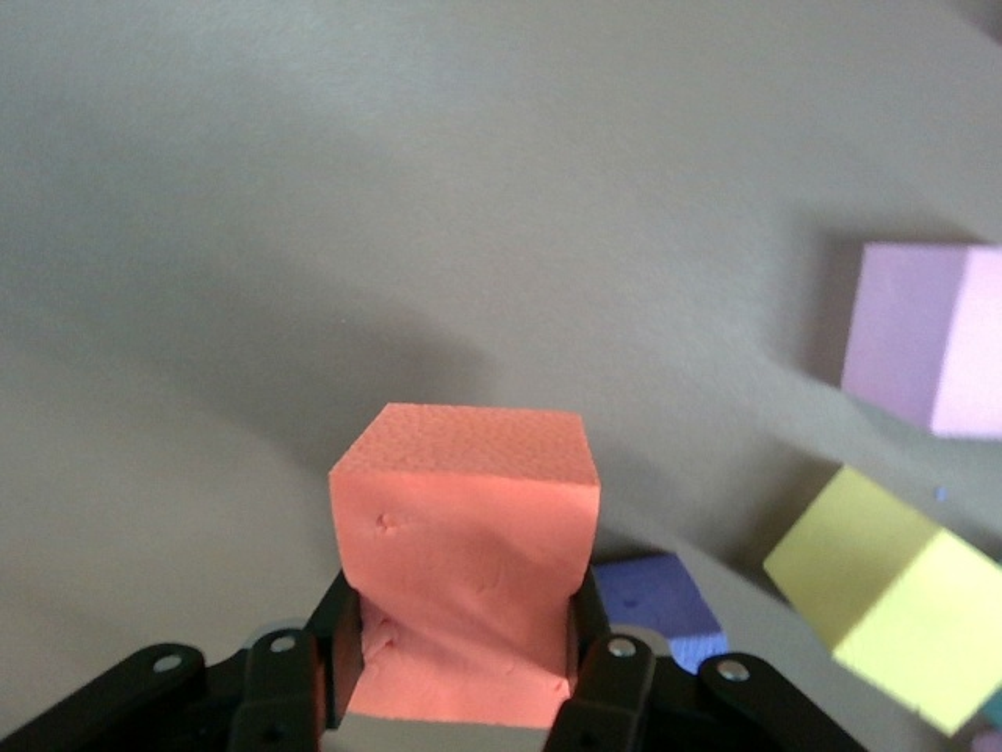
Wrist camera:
Input: Sweeping your gaze down the frame from its upper edge, which would you notice first, the orange block at (467,505) or the purple block at (924,353)?
Output: the purple block
Input: Using a depth slice that isolates whichever of the orange block at (467,505) and the purple block at (924,353) is nearer, would the slice exclude the purple block at (924,353)?
Output: yes
Input: Suppose a lens blur is added that grows stronger with distance from the camera. Which of the purple block at (924,353) or the orange block at (467,505) would be less blurred?
Output: the orange block
Input: If you flipped this picture across its vertical axis, on which side of the orange block at (467,505) would the purple block at (924,353) be: right or left?
Output: left
Input: Which way in the image would the purple block at (924,353) need to slide to cover the orange block at (467,505), left or right?
Output: left
